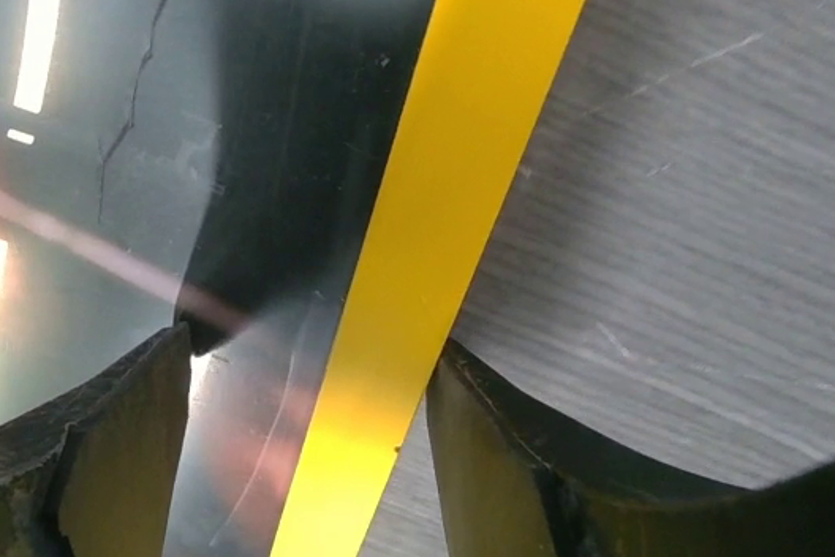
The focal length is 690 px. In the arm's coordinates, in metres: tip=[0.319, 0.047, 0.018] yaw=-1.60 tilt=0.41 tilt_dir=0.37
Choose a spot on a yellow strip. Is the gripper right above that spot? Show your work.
Yellow strip: pixel (481, 94)
Where the gripper would land: (303, 345)
Offset right in the image ≈ 0.030 m
Offset up in the image ≈ 0.060 m
Image right, in the arm's axes = (cos(yaw), sin(yaw)) = (cos(-1.60), sin(-1.60)) = (-0.029, -1.000)
Image up, in the arm's axes = (-sin(yaw), cos(yaw)) = (1.000, -0.029)
Move = offset right × image right + offset up × image up = 0.030 × (-0.029, -1.000) + 0.060 × (1.000, -0.029) = (0.059, -0.032) m
Target = tip + move = (0.319, 0.047) + (0.059, -0.032) = (0.378, 0.015) m
Length of the move = √(0.059² + (-0.032)²) = 0.067 m
Lined up (within 0.02 m)? 0.067 ≥ 0.02, so no
